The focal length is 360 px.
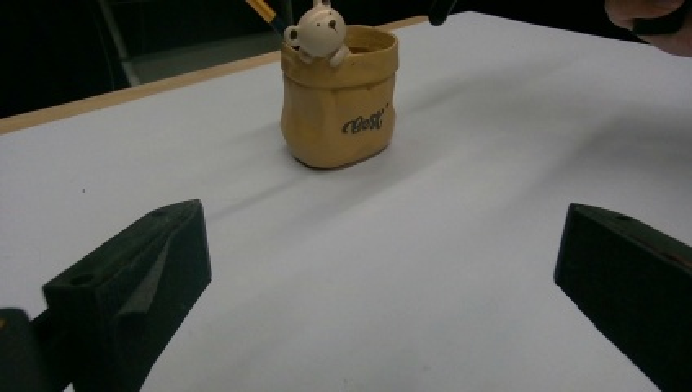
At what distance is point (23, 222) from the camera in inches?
8.34

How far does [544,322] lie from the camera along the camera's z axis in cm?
15.7

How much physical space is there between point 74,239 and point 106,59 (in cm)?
154.6

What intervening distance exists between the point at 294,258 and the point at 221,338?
0.053 meters

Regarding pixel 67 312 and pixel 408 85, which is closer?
pixel 67 312

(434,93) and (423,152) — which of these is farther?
(434,93)

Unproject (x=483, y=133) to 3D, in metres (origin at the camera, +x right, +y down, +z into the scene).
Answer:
(0.113, -0.052, 0.292)

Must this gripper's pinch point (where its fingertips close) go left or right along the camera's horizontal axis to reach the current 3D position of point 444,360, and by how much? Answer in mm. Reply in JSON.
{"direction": "right", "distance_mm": 31}

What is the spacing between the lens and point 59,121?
0.315 meters

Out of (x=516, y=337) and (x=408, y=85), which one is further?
(x=408, y=85)

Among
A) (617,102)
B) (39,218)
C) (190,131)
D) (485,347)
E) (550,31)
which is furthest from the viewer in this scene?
(550,31)

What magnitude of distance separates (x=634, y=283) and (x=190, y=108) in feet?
1.144

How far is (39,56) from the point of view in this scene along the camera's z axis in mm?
1297

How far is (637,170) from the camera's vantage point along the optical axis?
248 mm

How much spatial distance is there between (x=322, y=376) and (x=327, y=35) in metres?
0.166

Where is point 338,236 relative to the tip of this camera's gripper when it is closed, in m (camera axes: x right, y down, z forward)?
(-0.014, 0.015, 0.088)

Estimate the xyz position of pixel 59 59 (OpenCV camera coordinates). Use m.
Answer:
(-1.101, -0.525, 1.348)

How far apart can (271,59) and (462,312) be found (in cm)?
44.2

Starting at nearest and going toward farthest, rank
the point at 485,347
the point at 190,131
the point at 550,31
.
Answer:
the point at 485,347
the point at 190,131
the point at 550,31

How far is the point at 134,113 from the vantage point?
327 mm

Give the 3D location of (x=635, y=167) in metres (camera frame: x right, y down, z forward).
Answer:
(0.207, -0.021, 0.252)

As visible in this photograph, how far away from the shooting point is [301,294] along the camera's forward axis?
0.170 metres

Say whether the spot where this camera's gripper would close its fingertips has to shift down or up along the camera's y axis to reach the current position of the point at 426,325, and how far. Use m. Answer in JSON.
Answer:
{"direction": "down", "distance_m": 0.050}

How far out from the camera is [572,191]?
231mm

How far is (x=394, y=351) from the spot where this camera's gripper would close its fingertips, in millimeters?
68

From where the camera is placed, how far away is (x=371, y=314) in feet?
0.530

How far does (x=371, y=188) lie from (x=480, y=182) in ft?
0.245
